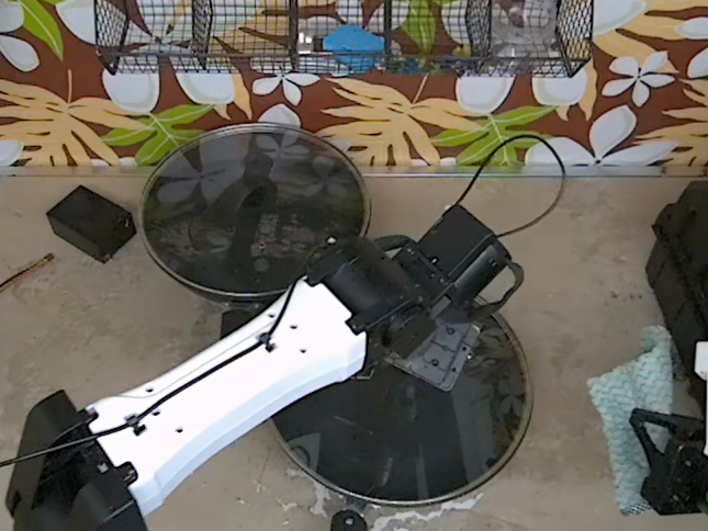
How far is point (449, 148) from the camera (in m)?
1.25
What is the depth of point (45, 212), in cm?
113.4
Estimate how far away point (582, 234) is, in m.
1.16
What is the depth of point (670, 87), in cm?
115.4
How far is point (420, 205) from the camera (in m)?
1.21
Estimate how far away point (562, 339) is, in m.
1.05
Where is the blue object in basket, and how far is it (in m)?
(354, 46), 0.960 m
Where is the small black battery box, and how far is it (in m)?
(98, 227), 1.109 m
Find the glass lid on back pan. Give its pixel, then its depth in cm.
(233, 210), 95.4 cm
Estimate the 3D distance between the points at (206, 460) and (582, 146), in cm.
92.2
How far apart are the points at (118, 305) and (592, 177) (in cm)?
74.3
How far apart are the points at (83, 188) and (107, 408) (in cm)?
71.9
